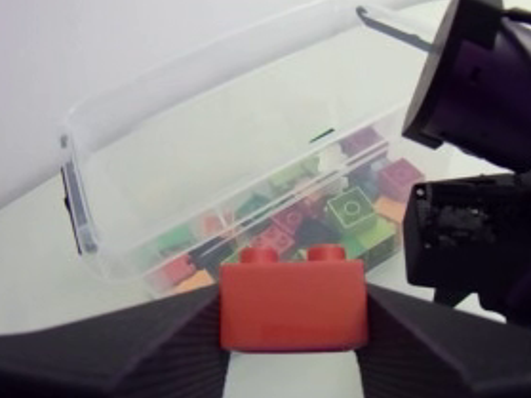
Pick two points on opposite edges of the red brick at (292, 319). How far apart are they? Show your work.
Actual size ~ 2.2 cm
Edge pixels: (291, 258), (294, 353)
Size in the image = sqrt((294 - 291)**2 + (353 - 258)**2) = 95 px
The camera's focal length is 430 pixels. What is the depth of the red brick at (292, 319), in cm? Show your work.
Depth = focal length * actual size / size in the image = 430 * 2.2 / 95 = 10.0 cm
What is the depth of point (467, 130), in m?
0.151
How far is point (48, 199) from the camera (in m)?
0.526
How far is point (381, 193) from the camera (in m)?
0.296
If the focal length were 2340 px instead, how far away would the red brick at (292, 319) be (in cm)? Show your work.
Depth = focal length * actual size / size in the image = 2340 * 2.2 / 95 = 54.2 cm
